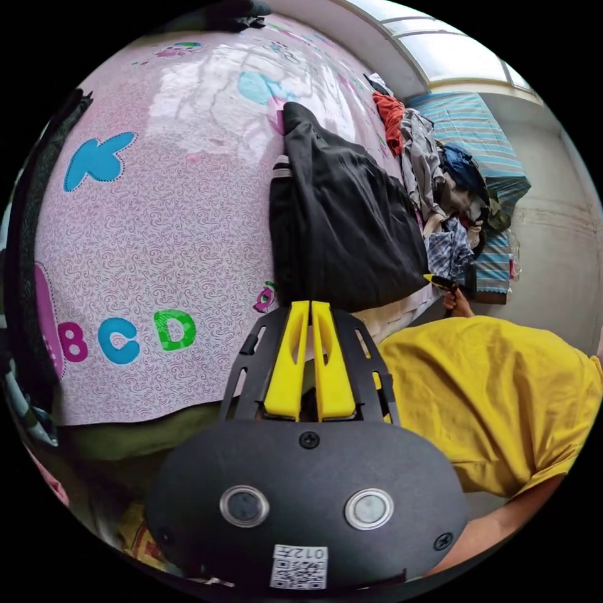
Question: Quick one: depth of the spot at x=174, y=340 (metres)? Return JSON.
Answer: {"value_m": 0.174}

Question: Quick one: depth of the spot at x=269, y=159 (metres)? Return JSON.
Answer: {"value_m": 0.231}

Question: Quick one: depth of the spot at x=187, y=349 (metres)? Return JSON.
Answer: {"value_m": 0.183}

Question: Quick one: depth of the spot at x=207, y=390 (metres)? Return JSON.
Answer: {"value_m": 0.196}

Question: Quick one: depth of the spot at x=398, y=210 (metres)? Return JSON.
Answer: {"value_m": 0.402}

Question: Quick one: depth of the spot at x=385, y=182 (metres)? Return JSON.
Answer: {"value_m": 0.339}

